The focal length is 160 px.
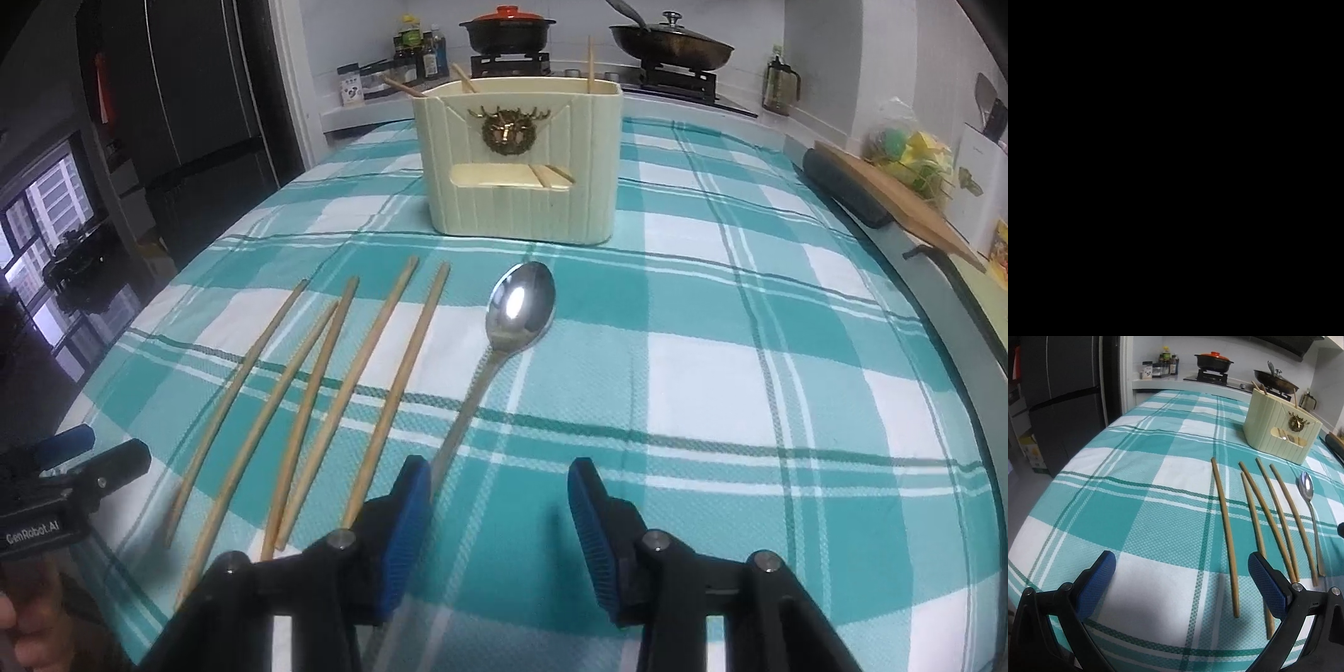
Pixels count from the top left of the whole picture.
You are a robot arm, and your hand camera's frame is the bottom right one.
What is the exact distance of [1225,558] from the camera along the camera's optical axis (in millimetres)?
148

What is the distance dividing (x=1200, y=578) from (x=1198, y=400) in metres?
0.635

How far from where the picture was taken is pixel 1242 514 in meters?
0.186

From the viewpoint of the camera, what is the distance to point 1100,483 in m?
0.207

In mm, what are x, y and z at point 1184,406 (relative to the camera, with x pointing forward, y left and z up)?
(464, -27, 329)

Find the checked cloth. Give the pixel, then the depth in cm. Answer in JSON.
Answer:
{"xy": [1120, 501], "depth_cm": 18.9}

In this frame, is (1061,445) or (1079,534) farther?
(1061,445)

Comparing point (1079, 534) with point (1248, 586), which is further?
point (1079, 534)

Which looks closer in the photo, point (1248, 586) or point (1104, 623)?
point (1104, 623)

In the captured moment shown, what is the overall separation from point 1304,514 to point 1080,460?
0.388m

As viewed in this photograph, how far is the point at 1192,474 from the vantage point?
22.8cm

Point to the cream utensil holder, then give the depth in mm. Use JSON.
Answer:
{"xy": [1280, 426], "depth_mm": 242}

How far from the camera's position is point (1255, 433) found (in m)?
0.285

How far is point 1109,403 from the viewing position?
2.204 ft

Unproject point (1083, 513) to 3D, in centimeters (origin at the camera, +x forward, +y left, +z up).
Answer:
(17.3, 11.3, -1.1)

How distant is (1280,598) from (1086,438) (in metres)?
1.128

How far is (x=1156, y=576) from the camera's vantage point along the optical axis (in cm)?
13.4

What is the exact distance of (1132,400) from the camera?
0.695m

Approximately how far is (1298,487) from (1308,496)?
29mm
